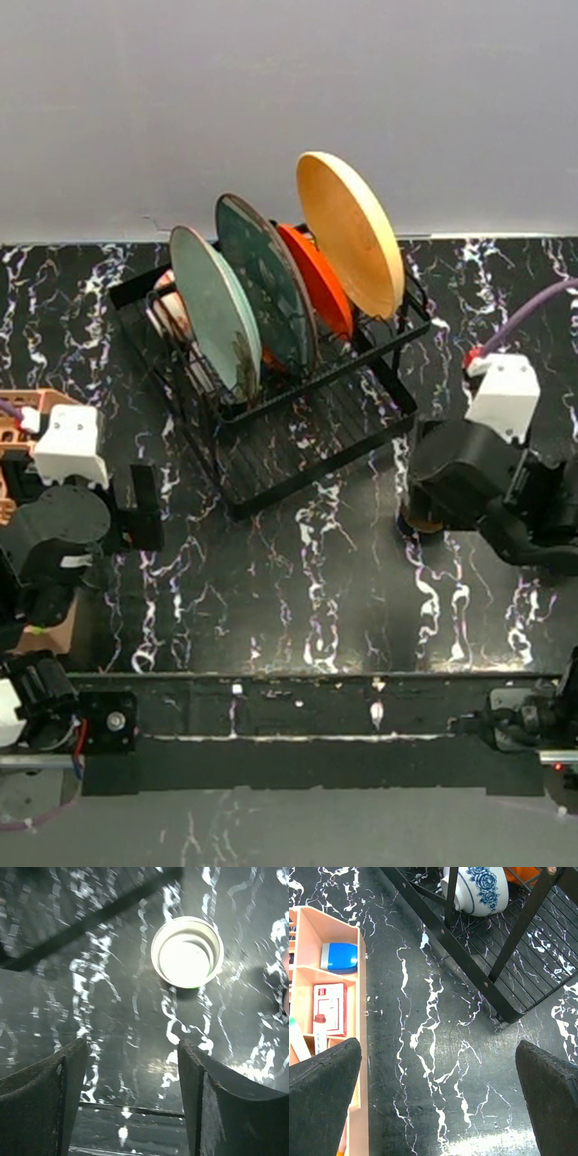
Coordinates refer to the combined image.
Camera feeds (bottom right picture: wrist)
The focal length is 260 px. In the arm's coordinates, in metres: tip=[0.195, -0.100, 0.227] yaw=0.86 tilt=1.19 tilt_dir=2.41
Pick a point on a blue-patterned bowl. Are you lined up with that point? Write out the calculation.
Blue-patterned bowl: pixel (479, 888)
Spot straight below the gripper: (430, 1075)
Gap right in the picture ≈ 0.058 m
Gap up in the picture ≈ 0.229 m
Picture right, in the arm's axes = (cos(yaw), sin(yaw)) = (cos(0.86), sin(0.86)) = (0.652, 0.758)
Picture up, in the arm's axes = (-sin(yaw), cos(yaw)) = (-0.758, 0.652)
Move = gap right × picture right + gap up × picture up = 0.058 × (0.652, 0.758) + 0.229 × (-0.758, 0.652) = (-0.136, 0.193) m
Target = tip + move = (0.195, -0.100) + (-0.136, 0.193) = (0.059, 0.093) m
Length of the move = √((-0.136)² + 0.193²) = 0.236 m
Lined up (within 0.02 m)? 0.236 ≥ 0.02, so no
